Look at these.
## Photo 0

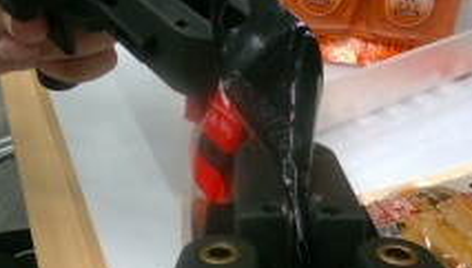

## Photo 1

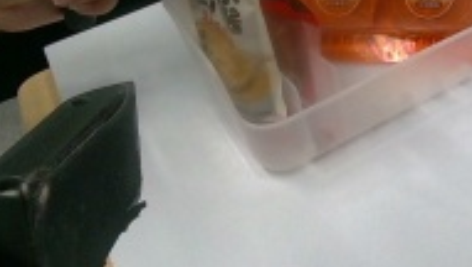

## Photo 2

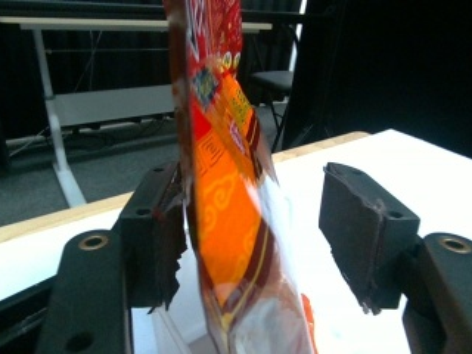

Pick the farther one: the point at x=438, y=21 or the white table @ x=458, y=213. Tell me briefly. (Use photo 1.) The point at x=438, y=21, it's more distant.
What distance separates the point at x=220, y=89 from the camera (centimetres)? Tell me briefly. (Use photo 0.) 11.4 cm from the camera.
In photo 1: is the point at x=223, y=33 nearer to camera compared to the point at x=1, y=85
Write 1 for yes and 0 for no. 1
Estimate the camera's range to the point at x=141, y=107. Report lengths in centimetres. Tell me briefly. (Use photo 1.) I'd estimate 44.9 cm.
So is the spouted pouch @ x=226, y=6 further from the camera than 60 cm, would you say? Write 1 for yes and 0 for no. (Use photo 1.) 0
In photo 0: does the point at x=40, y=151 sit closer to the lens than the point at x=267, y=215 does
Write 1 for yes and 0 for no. 0
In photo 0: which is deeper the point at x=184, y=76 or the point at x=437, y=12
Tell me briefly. I think the point at x=437, y=12.
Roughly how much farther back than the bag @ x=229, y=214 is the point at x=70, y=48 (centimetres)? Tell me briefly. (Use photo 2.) Close to 137.8 cm.
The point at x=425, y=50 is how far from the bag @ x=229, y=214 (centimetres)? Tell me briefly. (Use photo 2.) ~131.5 cm
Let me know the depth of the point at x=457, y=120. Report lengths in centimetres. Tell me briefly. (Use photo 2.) 107.1 cm.
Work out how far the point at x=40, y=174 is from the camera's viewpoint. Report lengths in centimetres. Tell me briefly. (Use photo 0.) 36.0 cm.
